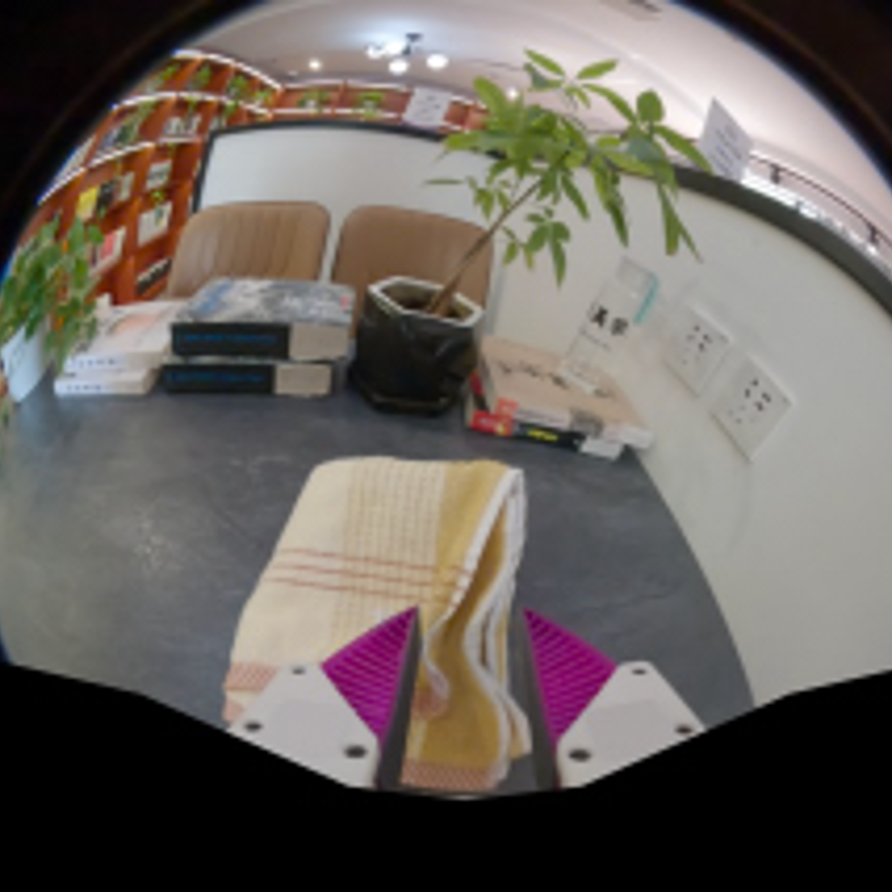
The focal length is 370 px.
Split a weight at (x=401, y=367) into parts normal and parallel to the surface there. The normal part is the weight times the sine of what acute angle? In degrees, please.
1°

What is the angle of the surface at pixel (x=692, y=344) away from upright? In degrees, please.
1°

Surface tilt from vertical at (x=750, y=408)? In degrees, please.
0°

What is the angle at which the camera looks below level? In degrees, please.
40°

